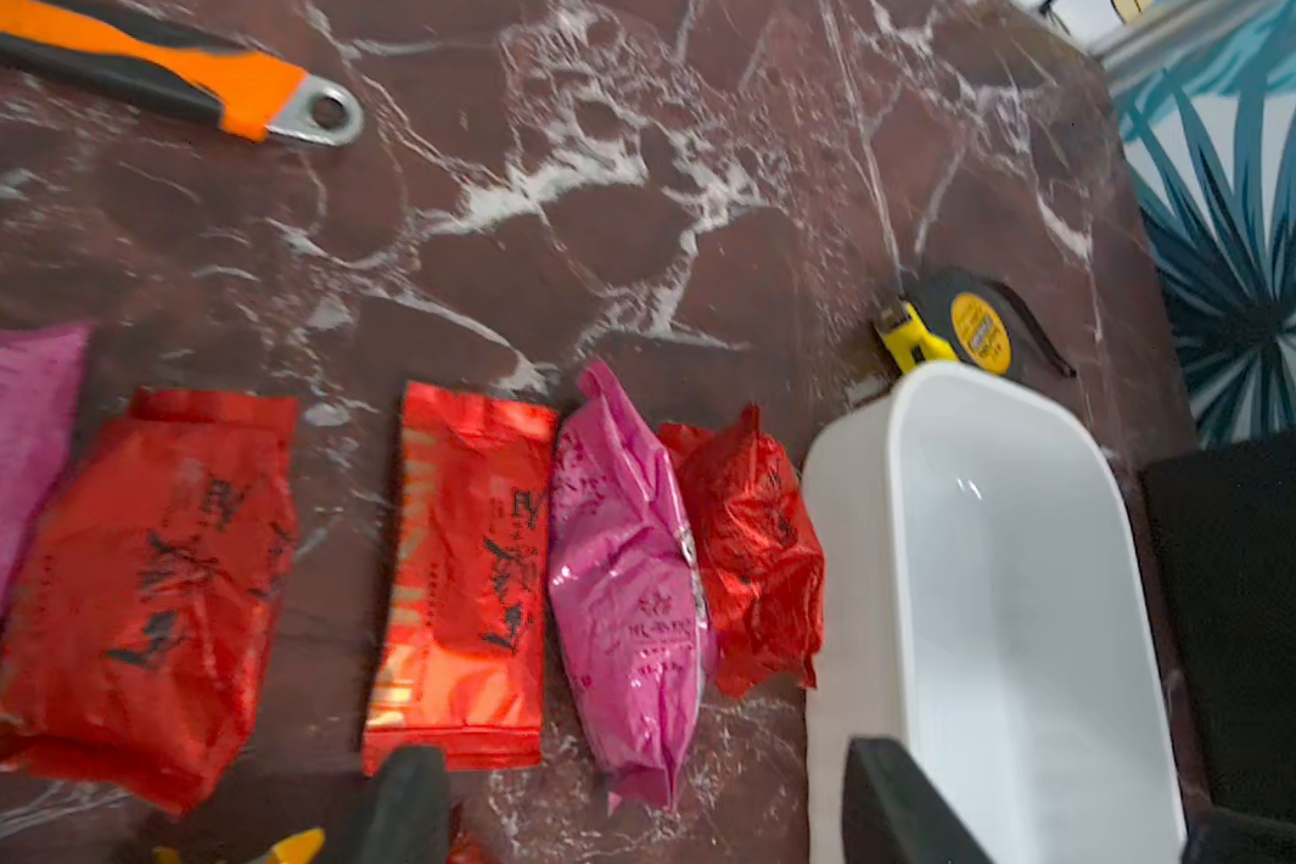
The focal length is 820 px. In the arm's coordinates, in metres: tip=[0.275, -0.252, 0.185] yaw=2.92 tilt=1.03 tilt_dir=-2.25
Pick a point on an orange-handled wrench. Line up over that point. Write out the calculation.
Orange-handled wrench: at (83, 50)
Where the gripper would land: (266, 729)
Error right in the picture ≈ -0.082 m
Error up in the picture ≈ 0.170 m
Picture right, in the arm's axes = (cos(yaw), sin(yaw)) = (cos(2.92), sin(2.92)) = (-0.976, 0.220)
Picture up, in the arm's axes = (-sin(yaw), cos(yaw)) = (-0.220, -0.976)
Move = error right · picture right + error up · picture up = -0.082 · (-0.976, 0.220) + 0.170 · (-0.220, -0.976) = (0.043, -0.184) m
New position = tip + move = (0.275, -0.252) + (0.043, -0.184) = (0.318, -0.436) m
Length of the move = √(0.043² + (-0.184)²) = 0.189 m
Lined up before the move (within 0.02 m)? 0.189 ≥ 0.02, so no
